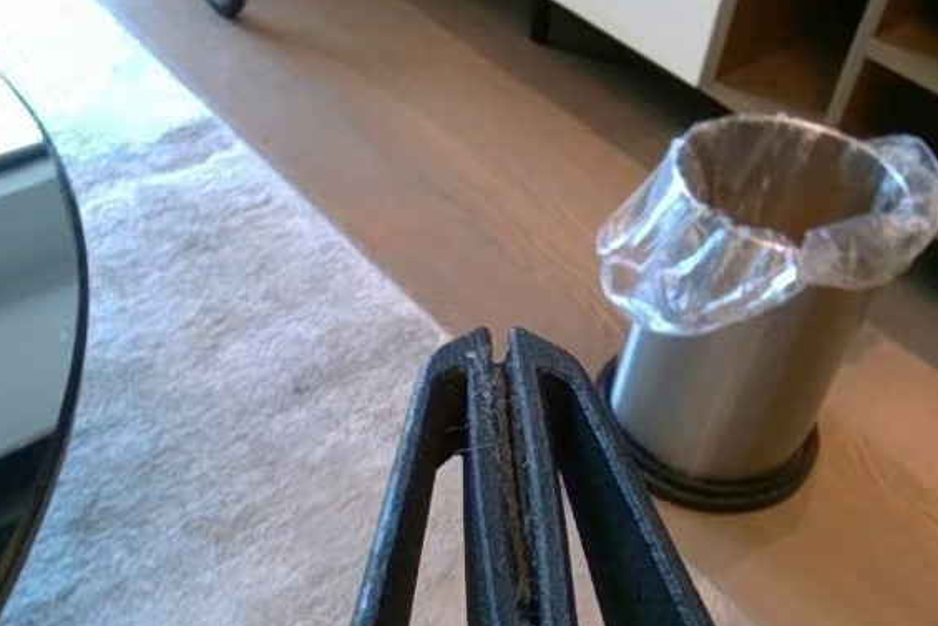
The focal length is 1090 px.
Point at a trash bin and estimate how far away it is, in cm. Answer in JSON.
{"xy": [754, 309], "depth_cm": 78.1}
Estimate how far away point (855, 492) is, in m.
1.07
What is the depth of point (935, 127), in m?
1.24
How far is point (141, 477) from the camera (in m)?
1.03
